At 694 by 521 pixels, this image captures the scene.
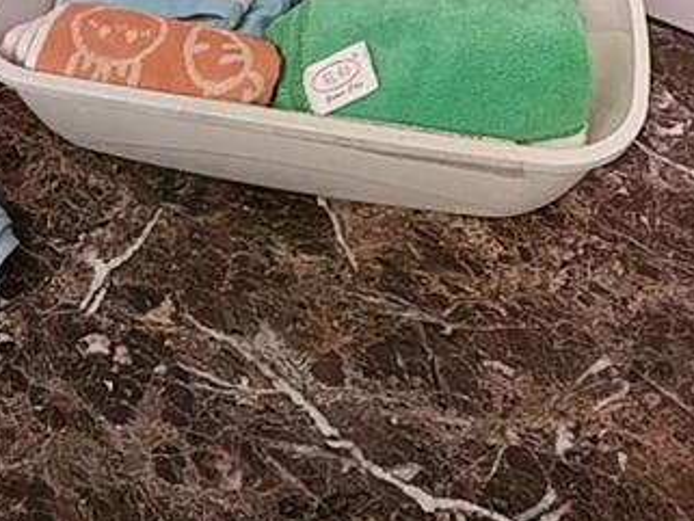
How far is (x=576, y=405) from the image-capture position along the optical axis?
33.8cm

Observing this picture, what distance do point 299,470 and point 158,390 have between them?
0.242ft

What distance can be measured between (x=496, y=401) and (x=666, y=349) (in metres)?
0.10

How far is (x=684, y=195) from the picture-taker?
0.41 metres

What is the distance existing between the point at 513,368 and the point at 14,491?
237mm

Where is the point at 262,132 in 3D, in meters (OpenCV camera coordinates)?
(-0.037, -0.056, 0.323)

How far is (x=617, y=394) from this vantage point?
34.2 cm

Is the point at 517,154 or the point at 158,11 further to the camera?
the point at 158,11

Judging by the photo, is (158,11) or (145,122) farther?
(158,11)

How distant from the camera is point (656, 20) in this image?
0.51 m

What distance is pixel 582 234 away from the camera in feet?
1.28

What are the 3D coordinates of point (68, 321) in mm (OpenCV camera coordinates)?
(-135, 31, 342)

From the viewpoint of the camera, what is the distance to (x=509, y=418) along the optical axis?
1.092 ft

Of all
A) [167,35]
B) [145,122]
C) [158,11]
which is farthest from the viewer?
[158,11]

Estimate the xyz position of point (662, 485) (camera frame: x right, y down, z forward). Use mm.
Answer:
(149, 107, 318)

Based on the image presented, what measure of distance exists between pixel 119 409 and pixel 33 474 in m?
0.05

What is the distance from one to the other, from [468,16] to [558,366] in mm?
174

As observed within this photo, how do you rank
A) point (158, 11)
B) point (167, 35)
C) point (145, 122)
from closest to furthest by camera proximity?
1. point (145, 122)
2. point (167, 35)
3. point (158, 11)

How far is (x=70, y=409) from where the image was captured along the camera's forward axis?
12.56 inches

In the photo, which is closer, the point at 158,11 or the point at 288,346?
the point at 288,346

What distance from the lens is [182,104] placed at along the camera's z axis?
314 millimetres

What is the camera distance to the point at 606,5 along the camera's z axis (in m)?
0.40

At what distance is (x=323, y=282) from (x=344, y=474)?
0.10 meters
